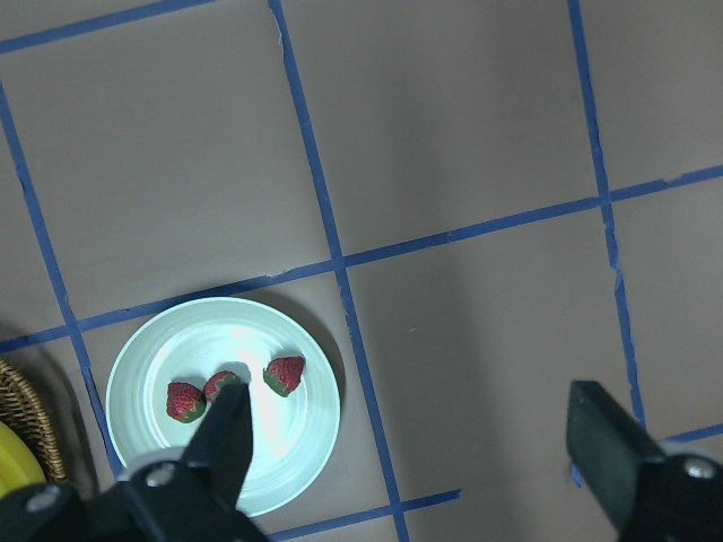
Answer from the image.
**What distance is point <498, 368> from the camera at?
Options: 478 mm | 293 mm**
478 mm

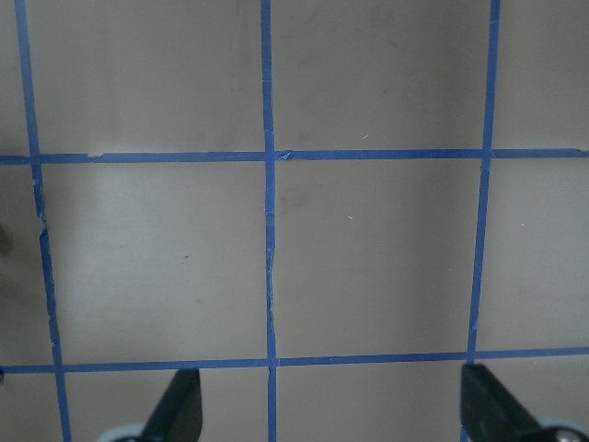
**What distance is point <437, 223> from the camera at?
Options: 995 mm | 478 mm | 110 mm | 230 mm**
478 mm

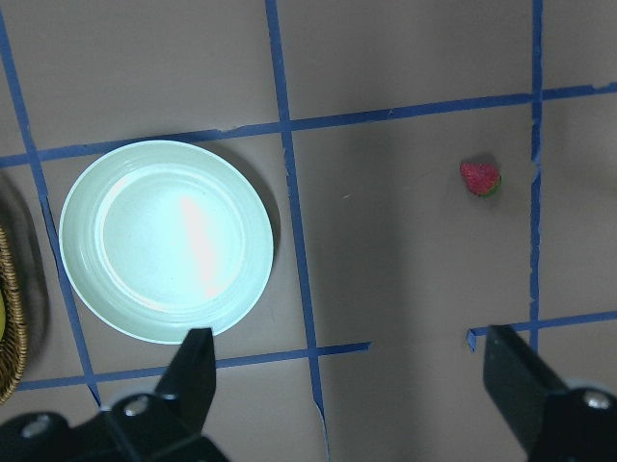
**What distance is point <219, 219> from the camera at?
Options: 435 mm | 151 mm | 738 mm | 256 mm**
435 mm

